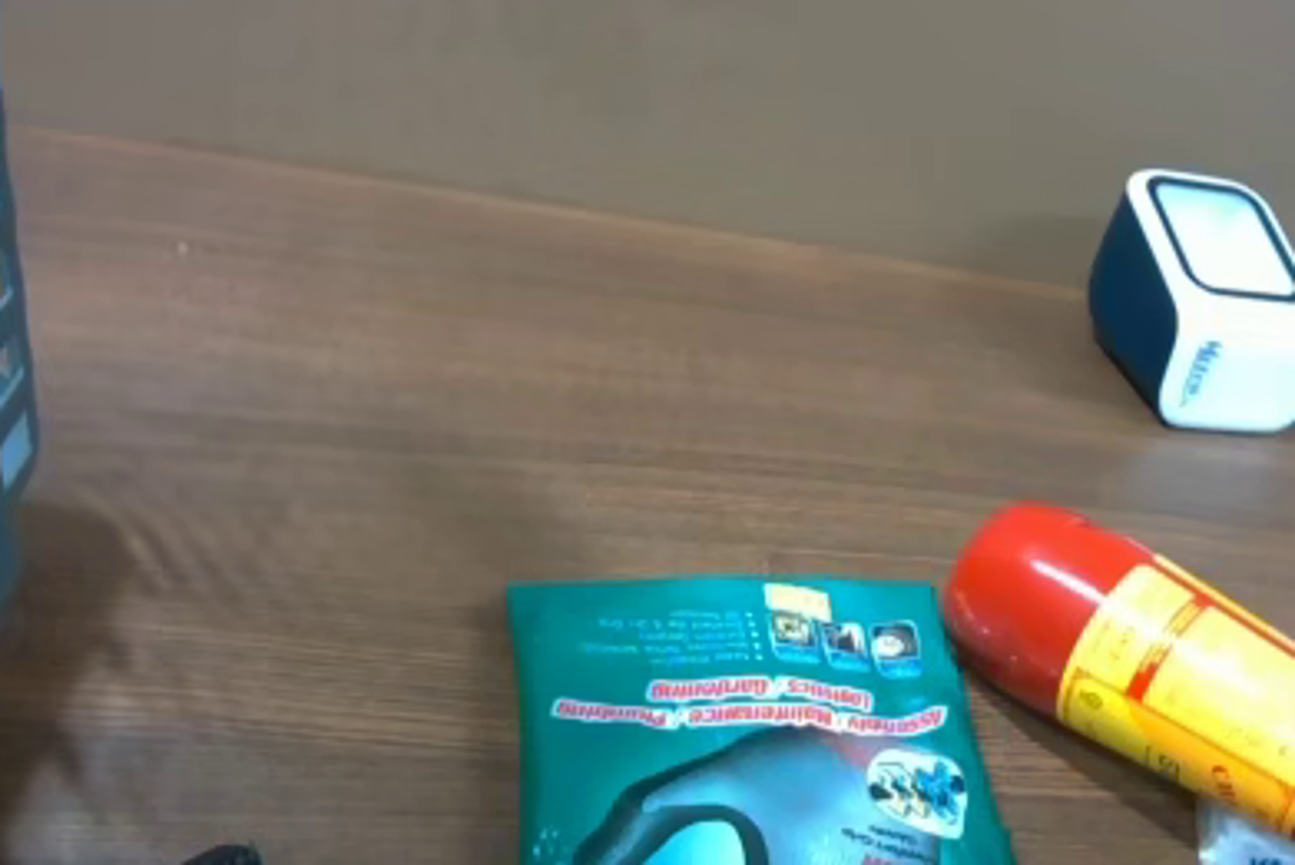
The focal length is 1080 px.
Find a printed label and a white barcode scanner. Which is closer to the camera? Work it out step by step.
Printed label: pixel (1190, 691), depth ≈ 29.7 cm
White barcode scanner: pixel (1207, 306), depth ≈ 50.6 cm
Compare the depths: 29.7 < 50.6
Closer to the camera: printed label
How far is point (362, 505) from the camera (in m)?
0.366
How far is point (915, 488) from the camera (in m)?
0.443
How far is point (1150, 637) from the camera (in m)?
0.306
